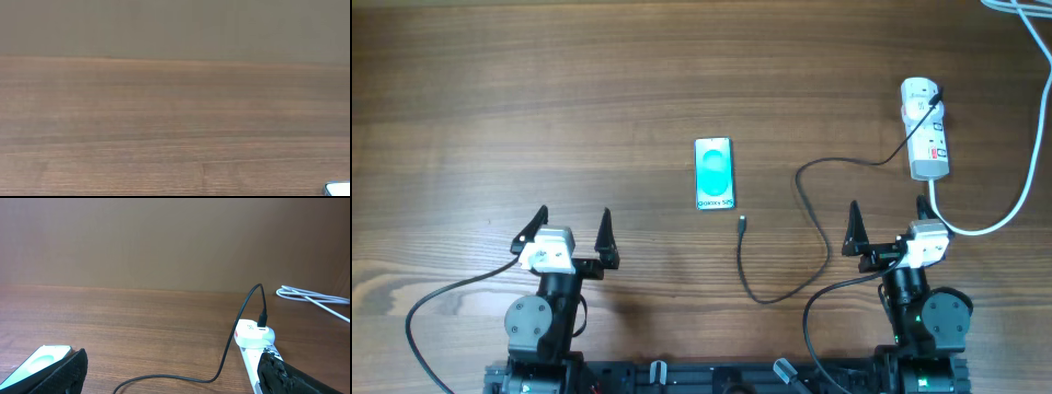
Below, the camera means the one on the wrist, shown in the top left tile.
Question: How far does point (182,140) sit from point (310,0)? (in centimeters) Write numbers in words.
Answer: Thirty-six centimetres

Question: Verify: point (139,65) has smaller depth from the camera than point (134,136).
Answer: No

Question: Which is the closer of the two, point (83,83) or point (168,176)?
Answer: Point (168,176)

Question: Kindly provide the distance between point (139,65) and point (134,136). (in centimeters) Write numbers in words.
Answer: Twenty-one centimetres

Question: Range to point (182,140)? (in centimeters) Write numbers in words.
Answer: Forty-three centimetres

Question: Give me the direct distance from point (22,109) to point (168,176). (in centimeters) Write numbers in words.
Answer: Twenty-three centimetres

